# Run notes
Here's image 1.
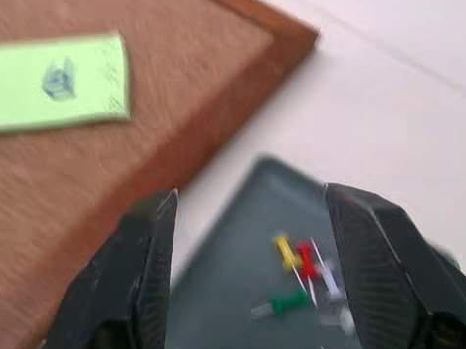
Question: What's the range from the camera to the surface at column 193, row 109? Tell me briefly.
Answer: About 17.3 cm from the camera.

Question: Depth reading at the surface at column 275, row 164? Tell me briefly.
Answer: I'd estimate 16.9 cm.

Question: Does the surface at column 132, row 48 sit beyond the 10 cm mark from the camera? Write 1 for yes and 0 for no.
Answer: 1

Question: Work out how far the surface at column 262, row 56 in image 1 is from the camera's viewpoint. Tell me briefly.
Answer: Its depth is about 19.3 cm.

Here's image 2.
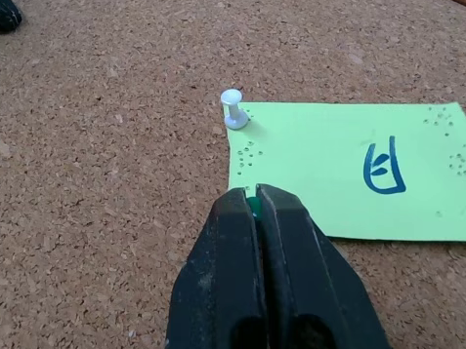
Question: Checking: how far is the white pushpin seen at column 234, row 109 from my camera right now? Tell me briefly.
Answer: It's about 12.5 cm away.

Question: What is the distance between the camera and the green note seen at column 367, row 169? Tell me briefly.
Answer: Around 12.1 cm.

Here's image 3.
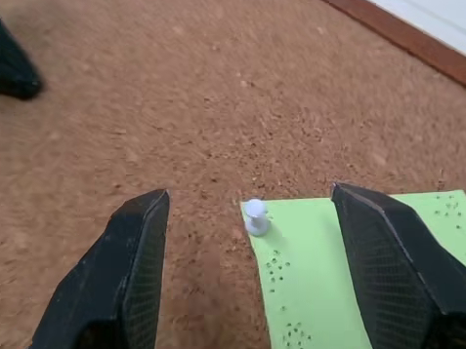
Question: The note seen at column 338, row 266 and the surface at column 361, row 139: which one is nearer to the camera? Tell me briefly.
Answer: The note seen at column 338, row 266, it seems.

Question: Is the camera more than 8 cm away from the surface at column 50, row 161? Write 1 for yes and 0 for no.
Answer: 1

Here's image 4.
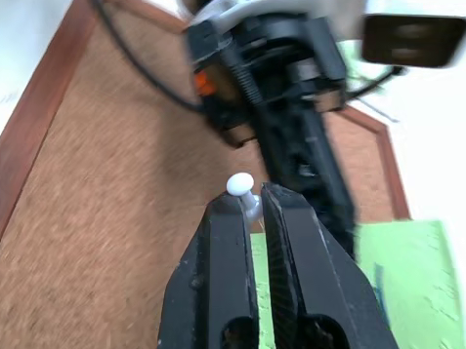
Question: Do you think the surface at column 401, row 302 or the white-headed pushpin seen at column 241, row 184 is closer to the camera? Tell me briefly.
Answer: The white-headed pushpin seen at column 241, row 184 is nearer the lens.

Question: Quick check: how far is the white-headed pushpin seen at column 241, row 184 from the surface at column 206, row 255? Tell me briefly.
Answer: About 2.7 cm apart.

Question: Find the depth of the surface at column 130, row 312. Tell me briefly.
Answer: About 16.0 cm.

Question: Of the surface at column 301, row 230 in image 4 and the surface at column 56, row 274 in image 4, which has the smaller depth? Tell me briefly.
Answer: The closer one is the surface at column 301, row 230 in image 4.

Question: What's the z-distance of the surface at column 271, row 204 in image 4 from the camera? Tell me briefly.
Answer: Roughly 8.7 cm.

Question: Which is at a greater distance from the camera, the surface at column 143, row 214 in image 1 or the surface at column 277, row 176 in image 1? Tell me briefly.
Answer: It's the surface at column 277, row 176 in image 1.

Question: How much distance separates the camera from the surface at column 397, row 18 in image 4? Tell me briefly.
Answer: Close to 14.0 cm.

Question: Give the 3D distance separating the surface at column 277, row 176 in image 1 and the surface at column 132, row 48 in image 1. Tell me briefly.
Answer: approx 9.6 cm

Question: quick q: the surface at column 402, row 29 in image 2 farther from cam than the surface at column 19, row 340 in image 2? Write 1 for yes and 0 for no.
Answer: 1

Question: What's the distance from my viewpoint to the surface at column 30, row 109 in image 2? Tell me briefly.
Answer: Estimated at 14.0 cm.

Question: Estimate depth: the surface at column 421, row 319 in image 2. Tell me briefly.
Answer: The camera is 9.9 cm from the surface at column 421, row 319 in image 2.

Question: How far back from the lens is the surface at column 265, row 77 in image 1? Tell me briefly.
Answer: It's about 18.6 cm away.

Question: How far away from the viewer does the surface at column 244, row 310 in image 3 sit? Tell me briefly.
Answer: It's about 11.7 cm away.

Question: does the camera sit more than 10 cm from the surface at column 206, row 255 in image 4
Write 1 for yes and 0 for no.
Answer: 0

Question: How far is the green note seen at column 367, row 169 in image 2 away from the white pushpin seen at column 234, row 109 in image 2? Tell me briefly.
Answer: Approximately 4.6 cm.

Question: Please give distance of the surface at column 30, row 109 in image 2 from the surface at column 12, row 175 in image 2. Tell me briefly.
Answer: Approximately 3.0 cm.

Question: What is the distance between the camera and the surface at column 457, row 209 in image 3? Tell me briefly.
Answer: The depth is 13.8 cm.

